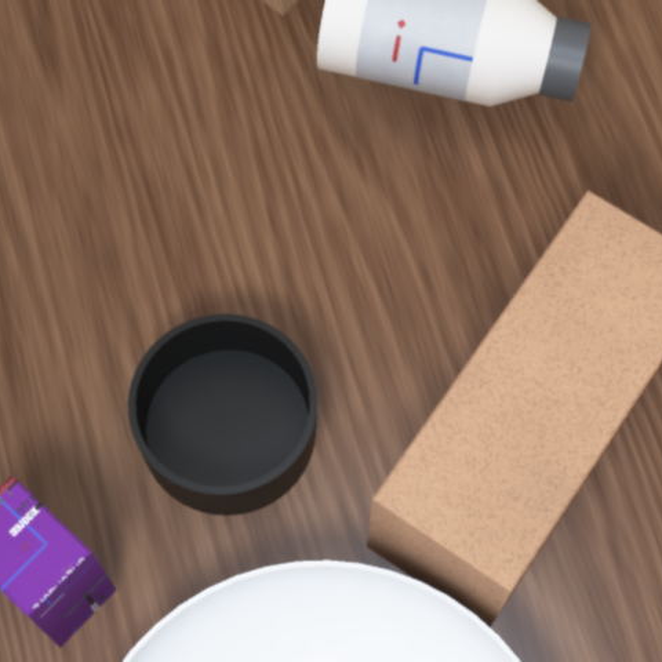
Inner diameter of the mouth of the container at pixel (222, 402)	59 millimeters
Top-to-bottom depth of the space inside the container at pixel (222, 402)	28 millimeters
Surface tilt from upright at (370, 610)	40°
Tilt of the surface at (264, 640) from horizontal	38°
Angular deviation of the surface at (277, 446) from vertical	90°
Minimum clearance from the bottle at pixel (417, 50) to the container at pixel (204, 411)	110 millimeters
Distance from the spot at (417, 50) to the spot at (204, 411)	154 millimeters
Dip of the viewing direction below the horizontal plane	69°
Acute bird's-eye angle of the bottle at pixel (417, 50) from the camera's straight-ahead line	76°
